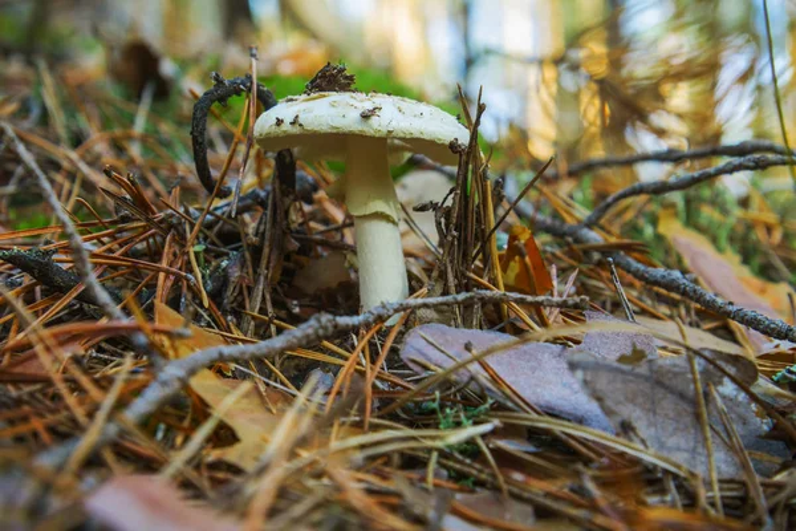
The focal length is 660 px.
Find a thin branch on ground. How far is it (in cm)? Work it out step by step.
Pixel: (288, 343)
Edge pixels: (37, 458), (587, 299)
Span in the image = √((587 - 37)² + (458 - 299)²) = 573 px
True span ≈ 14.2 cm
Distance = focal length × true span / span in the image = 660 × 14.2 / 573 = 16.4 cm
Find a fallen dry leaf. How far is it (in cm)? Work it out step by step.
Pixel: (675, 405)
Edge pixels: (569, 365), (782, 445)
Span in the image = √((782 - 569)² + (445 - 365)²) = 228 px
True span ≈ 6.1 cm
Distance = focal length × true span / span in the image = 660 × 6.1 / 228 = 17.7 cm
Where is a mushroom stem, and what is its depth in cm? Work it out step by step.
Pixel: (374, 222)
Edge pixels: (362, 137), (385, 302)
Span in the image = √((385 - 362)² + (302 - 137)²) = 167 px
True span ≈ 6.4 cm
Distance = focal length × true span / span in the image = 660 × 6.4 / 167 = 25.3 cm
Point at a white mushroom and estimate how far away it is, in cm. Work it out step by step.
Pixel: (364, 166)
Edge pixels: (337, 92), (406, 294)
Span in the image = √((406 - 337)² + (294 - 92)²) = 213 px
True span ≈ 8.1 cm
Distance = focal length × true span / span in the image = 660 × 8.1 / 213 = 25.1 cm
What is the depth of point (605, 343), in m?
0.210
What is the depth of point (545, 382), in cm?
18.9
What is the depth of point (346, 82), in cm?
23.5
